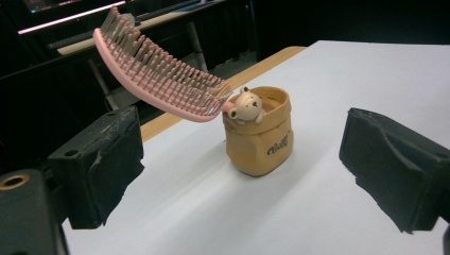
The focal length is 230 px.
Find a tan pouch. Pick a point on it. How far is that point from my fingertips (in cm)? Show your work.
Where the fingertips would meet: pixel (245, 131), depth ≈ 11.2 cm
Tan pouch: pixel (260, 142), depth ≈ 24.3 cm
Forward = object depth − fingertip depth = 24.3 − 11.2 = 13.1 cm
Right of the fingertips ≈ 2.8 cm
Down from the fingertips ≈ 1.4 cm
Straight-line distance = √(forward² + right² + down²) = √(13.1² + 2.8² + 1.4²) = 13.5 cm
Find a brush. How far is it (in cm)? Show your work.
Pixel: (189, 92)
Edge pixels: (94, 30), (217, 113)
Size in pixels = √((217 − 94)² + (113 − 30)²) = 148 px
Actual size ≈ 11.3 cm
Distance from the camera = focal length × actual size ÷ size in pixels = 230 × 11.3 ÷ 148 = 17.6 cm
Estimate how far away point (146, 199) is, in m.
0.281
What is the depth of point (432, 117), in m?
0.286
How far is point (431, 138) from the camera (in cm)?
25.9
